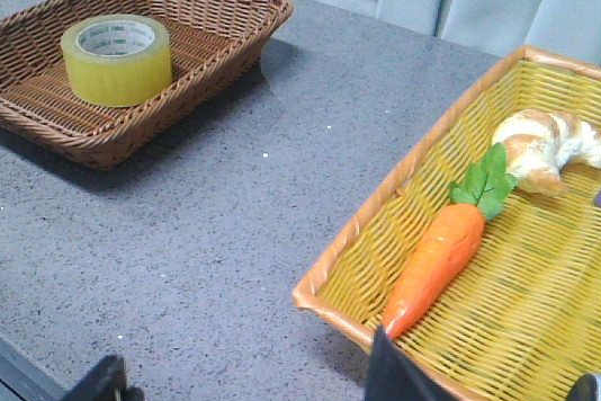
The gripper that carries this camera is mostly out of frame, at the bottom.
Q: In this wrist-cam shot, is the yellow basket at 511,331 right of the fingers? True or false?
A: true
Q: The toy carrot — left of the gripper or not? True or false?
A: false
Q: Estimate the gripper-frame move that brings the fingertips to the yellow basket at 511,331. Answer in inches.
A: Go 7.3 in to the right, 5.0 in down and 9.8 in forward.
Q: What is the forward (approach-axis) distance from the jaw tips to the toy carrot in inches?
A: Roughly 11.2 in ahead of the tips.
